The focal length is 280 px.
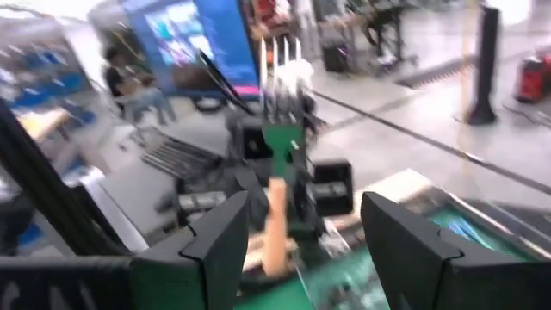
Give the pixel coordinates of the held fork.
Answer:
(277, 207)

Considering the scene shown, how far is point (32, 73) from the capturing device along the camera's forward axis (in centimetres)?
408.6

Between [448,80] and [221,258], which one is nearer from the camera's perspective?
[221,258]

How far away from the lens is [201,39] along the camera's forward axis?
3.222 feet

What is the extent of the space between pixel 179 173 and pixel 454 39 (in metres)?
5.813

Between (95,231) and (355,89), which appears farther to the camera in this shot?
(355,89)

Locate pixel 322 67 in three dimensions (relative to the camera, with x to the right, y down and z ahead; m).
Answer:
(0.905, -1.834, 5.699)

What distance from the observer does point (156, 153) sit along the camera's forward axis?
118.3cm

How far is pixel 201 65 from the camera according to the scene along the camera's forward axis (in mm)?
1054

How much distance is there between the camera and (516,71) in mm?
3493

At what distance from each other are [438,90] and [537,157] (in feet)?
5.801

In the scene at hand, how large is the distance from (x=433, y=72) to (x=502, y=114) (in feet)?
5.400

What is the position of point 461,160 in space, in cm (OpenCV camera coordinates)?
(150.6, 2.8, 227.7)

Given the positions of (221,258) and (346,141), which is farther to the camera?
(346,141)

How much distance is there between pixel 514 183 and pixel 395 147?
3.150 feet

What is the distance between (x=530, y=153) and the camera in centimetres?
214.2

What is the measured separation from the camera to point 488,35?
89.62 inches

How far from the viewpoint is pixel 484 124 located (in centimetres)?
265.5
